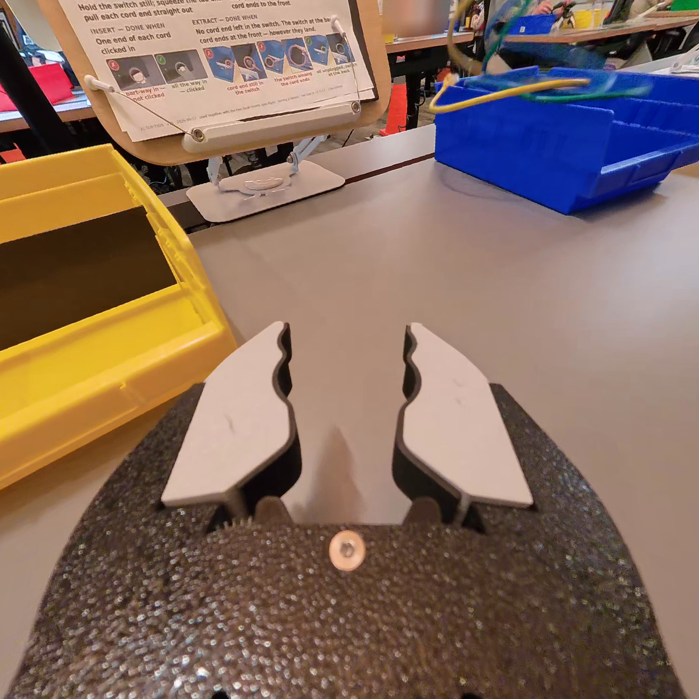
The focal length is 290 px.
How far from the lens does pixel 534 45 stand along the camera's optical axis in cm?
232.9

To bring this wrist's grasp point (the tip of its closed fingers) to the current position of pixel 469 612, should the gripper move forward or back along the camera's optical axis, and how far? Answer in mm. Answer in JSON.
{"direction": "back", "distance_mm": 101}

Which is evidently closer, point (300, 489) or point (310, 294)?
point (300, 489)

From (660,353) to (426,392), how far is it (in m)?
0.241

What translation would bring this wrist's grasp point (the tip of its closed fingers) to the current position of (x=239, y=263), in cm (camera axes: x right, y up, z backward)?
(-12.4, 8.7, -18.8)

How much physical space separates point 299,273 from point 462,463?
27.7 cm

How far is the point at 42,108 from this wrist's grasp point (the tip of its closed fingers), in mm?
758

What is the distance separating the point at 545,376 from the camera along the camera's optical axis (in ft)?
0.681

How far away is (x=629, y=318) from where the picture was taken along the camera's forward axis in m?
0.240

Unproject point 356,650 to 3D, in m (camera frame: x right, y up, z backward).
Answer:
(0.001, -0.040, -0.039)

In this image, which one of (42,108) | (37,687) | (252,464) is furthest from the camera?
(42,108)

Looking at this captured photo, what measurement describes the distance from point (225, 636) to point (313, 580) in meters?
0.013

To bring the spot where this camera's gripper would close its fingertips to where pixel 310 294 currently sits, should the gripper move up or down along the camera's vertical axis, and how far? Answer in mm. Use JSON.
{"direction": "up", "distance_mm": 43}

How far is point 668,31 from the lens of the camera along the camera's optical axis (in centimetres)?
270.1

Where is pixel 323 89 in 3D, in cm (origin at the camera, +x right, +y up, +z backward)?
(-3.1, 30.6, -34.5)

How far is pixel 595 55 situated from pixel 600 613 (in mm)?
3935

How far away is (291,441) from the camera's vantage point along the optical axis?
72 mm

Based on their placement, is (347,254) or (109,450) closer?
(109,450)

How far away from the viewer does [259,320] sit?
0.872 ft

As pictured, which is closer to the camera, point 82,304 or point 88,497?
point 88,497

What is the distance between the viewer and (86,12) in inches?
10.02

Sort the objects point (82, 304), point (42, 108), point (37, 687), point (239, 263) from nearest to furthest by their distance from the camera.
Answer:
1. point (37, 687)
2. point (82, 304)
3. point (239, 263)
4. point (42, 108)

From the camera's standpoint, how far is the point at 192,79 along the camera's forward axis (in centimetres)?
29.5

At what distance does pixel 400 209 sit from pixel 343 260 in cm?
13.9

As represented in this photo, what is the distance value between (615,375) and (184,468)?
0.263 metres

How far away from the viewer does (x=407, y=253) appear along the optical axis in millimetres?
325

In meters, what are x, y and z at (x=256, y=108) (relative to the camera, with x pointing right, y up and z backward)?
(-0.101, 0.264, -0.321)
